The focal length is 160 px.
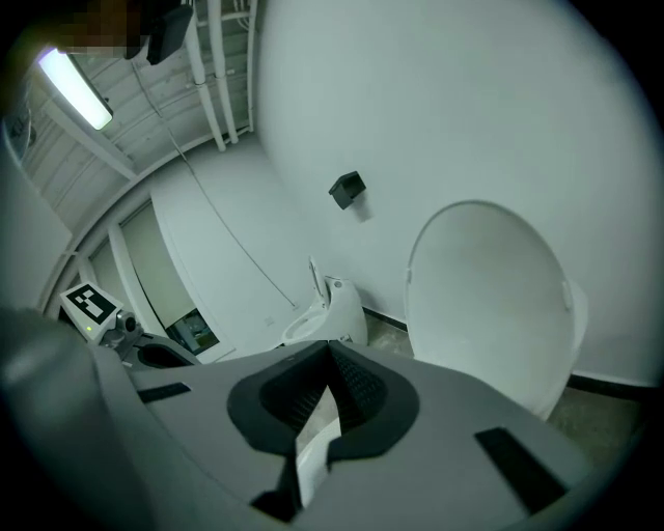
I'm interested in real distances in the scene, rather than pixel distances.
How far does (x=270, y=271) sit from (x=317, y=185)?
1.078m

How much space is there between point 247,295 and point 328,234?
3.674 ft

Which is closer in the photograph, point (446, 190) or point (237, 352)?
point (446, 190)

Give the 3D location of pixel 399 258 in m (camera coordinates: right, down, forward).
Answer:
(0.363, -0.027, 0.789)

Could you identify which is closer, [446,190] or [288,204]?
[446,190]

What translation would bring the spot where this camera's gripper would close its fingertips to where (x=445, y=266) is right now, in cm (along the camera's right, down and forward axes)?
(21.3, -4.9, 14.0)

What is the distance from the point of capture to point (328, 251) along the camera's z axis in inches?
63.68

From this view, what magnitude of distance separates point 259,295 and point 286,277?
36.6 centimetres

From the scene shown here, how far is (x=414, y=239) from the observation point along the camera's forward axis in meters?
0.643

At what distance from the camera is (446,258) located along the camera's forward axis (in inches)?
9.44

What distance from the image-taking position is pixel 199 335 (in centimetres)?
162.4

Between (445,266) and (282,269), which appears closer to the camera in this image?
(445,266)

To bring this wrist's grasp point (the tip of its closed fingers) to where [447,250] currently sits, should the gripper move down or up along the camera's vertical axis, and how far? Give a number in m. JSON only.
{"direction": "up", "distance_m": 0.076}

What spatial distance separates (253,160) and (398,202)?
76.20 inches

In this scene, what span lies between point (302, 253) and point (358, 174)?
1231 mm

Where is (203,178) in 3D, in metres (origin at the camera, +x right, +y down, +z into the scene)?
(-1.563, -1.044, 1.463)

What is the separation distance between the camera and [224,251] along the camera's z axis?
1549 millimetres

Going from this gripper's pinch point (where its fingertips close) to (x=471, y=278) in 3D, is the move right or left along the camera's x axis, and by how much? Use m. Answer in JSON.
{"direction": "right", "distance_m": 0.234}

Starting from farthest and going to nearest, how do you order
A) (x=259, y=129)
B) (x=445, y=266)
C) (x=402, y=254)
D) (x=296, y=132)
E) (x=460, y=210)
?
(x=259, y=129) → (x=296, y=132) → (x=402, y=254) → (x=445, y=266) → (x=460, y=210)

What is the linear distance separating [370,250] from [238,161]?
1958mm

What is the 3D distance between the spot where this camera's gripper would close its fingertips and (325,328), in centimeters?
95.9

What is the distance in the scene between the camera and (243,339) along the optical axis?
1.570 meters

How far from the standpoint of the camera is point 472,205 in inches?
6.63

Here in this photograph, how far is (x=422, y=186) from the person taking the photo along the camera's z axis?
0.480 metres

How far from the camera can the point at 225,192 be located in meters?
1.550

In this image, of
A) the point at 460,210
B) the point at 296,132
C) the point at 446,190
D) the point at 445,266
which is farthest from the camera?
the point at 296,132

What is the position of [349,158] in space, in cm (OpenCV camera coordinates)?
(8.9, -53.2, 69.7)
